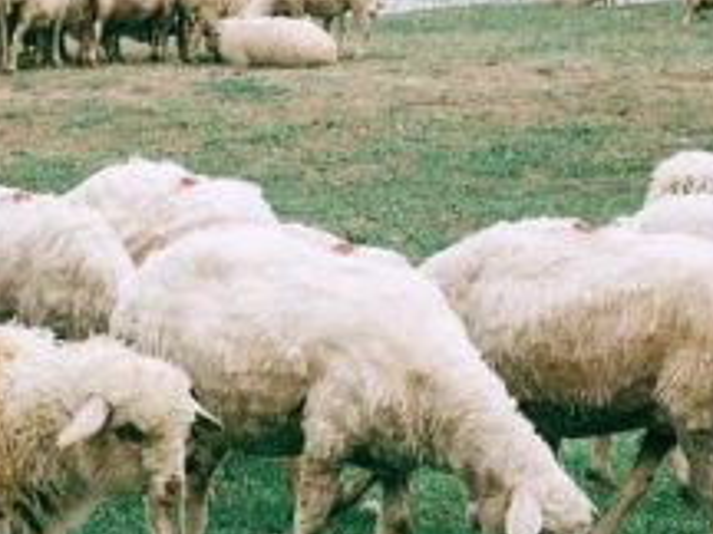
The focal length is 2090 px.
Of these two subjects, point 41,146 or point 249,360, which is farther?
point 41,146

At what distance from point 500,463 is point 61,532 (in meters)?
2.02

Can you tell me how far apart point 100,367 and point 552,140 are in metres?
14.7

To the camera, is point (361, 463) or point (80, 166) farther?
point (80, 166)

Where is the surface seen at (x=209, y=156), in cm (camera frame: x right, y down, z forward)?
(-161, -121, 2293)

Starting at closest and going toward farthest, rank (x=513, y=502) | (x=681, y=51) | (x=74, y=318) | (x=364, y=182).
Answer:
1. (x=513, y=502)
2. (x=74, y=318)
3. (x=364, y=182)
4. (x=681, y=51)

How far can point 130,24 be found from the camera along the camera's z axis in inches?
1307

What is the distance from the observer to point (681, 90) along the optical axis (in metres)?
27.4

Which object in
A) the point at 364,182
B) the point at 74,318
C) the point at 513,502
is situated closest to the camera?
the point at 513,502

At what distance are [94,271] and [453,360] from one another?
3201 millimetres

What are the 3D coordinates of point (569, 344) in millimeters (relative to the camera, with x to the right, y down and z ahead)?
(1064, 391, 10817)

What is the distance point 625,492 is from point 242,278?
2181mm

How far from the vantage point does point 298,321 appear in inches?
398

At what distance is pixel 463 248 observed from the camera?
11.6m

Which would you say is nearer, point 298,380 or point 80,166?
point 298,380

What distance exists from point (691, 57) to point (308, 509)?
2190 centimetres

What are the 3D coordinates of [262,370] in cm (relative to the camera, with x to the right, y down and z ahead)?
(-46, 50, 1014)

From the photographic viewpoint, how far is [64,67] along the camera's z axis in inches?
1262

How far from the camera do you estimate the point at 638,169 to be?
2179 centimetres

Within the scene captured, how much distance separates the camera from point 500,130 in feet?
80.2

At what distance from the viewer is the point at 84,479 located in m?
9.02

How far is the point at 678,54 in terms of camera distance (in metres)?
31.2

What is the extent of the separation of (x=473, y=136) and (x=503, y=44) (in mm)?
9145
